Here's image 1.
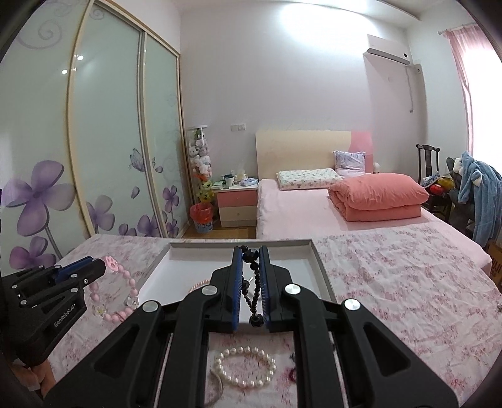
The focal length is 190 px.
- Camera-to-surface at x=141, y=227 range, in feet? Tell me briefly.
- 4.5 ft.
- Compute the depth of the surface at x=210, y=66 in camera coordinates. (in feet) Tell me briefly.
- That's 6.3 ft.
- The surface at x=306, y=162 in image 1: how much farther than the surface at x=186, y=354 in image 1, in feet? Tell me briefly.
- Just about 7.0 ft.
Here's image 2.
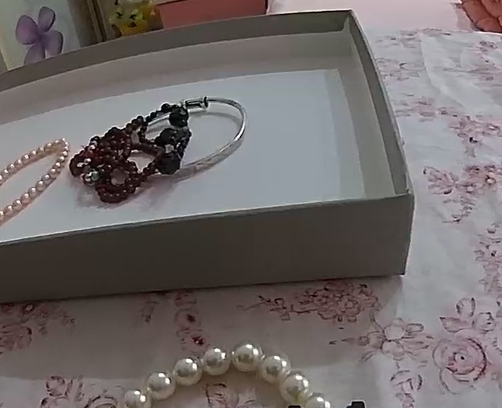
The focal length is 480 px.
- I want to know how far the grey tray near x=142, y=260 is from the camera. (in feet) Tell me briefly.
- Roughly 0.5 ft.
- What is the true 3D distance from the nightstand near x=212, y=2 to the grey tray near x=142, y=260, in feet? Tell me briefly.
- Looks like 6.1 ft.
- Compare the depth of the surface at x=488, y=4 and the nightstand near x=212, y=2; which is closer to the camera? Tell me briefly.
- It looks like the surface at x=488, y=4 is nearer.
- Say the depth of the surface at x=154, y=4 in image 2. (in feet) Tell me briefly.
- Its depth is about 6.1 ft.
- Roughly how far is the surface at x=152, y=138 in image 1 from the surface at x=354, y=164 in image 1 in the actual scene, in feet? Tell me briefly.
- Estimated: 7.1 ft.
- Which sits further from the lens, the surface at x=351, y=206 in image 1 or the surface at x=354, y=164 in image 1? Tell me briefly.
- Farther: the surface at x=354, y=164 in image 1
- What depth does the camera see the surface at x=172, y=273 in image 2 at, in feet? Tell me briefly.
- I'd say 0.5 ft.
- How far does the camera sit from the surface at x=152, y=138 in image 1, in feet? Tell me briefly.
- Looks like 5.0 ft.
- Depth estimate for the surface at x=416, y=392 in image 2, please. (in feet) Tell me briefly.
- Maybe 0.4 ft.
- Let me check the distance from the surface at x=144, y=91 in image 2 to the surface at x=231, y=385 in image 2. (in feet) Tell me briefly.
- It's about 0.7 ft.
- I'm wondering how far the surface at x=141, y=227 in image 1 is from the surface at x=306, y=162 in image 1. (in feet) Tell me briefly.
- roughly 6.1 ft
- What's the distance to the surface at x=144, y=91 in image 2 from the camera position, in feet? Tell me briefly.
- Close to 1.0 ft.
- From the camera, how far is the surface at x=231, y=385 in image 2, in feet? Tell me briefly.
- The surface at x=231, y=385 in image 2 sits about 0.4 ft away.
